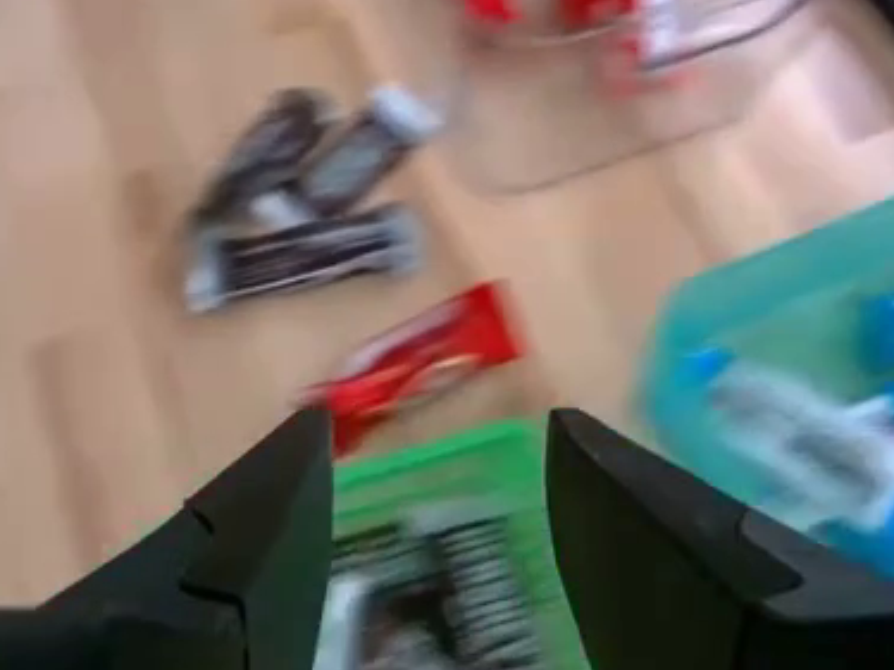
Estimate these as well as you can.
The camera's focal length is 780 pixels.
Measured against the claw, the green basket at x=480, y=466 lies right.
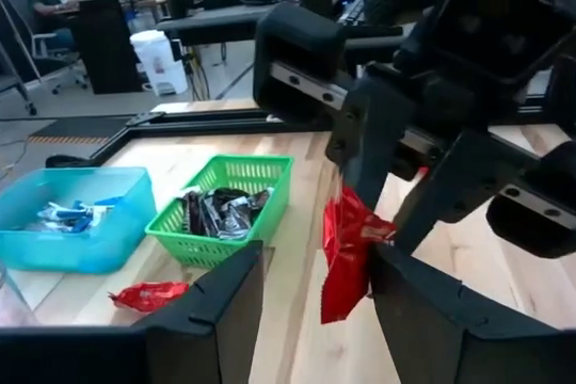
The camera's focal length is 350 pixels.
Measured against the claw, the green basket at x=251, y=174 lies left.
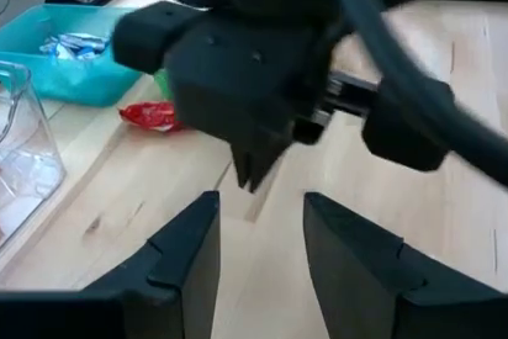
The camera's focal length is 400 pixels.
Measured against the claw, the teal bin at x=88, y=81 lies left.
